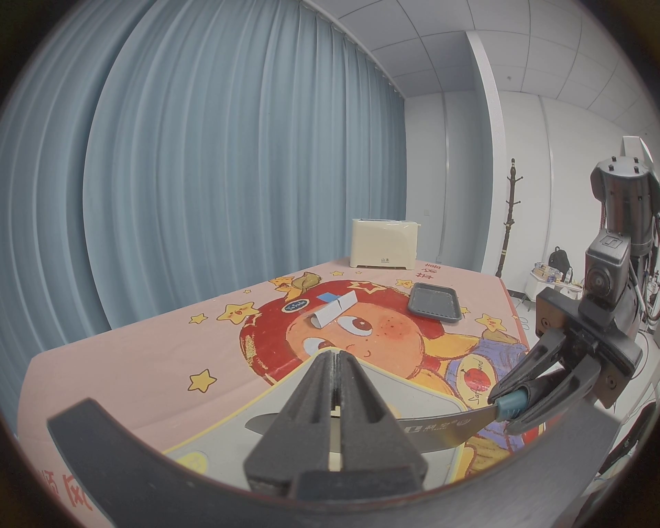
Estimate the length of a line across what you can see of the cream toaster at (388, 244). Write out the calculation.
Physical span ≈ 21.8 cm
Opposite edges: (351, 243), (416, 245)
Span in pixels = √((416 - 351)² + (245 - 243)²) = 65 px
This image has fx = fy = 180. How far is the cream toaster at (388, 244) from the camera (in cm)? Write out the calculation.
Depth = focal length × physical span / span in pixels = 180 × 21.8 / 65 = 60.4 cm
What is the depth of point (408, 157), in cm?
246.2
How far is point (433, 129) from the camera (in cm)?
208.1
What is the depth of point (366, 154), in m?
1.59
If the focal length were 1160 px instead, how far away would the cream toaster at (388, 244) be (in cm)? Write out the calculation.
Depth = focal length × physical span / span in pixels = 1160 × 21.8 / 65 = 389.0 cm
